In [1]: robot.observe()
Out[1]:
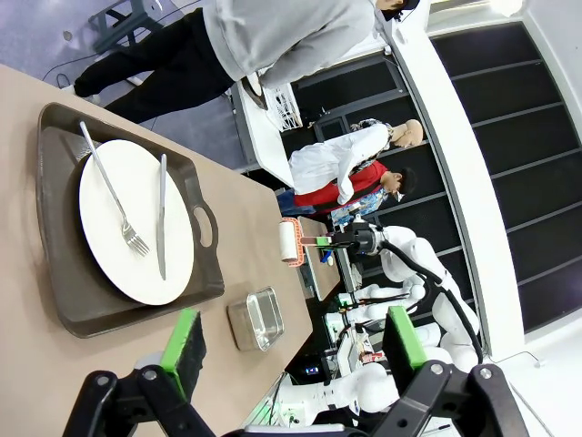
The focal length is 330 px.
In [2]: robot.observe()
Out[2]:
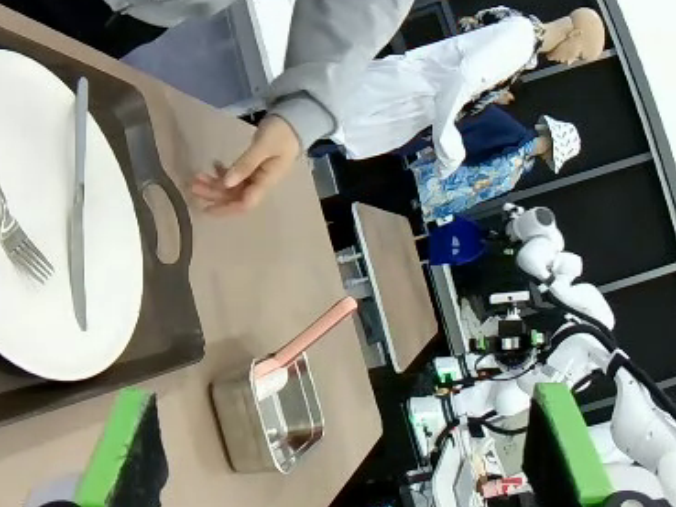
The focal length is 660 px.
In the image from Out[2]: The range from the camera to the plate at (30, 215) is 0.46 metres.
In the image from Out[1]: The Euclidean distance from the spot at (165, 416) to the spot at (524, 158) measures 5.11 metres.
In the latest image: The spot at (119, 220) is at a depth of 0.56 metres.
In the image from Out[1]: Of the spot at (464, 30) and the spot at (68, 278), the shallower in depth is the spot at (68, 278).
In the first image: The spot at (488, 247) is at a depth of 3.90 metres.
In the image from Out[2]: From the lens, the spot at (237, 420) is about 0.66 metres away.
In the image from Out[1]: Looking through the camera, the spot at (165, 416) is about 0.08 metres away.
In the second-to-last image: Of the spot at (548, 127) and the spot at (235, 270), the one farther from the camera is the spot at (548, 127).
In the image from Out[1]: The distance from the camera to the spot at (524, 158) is 3.81 metres.
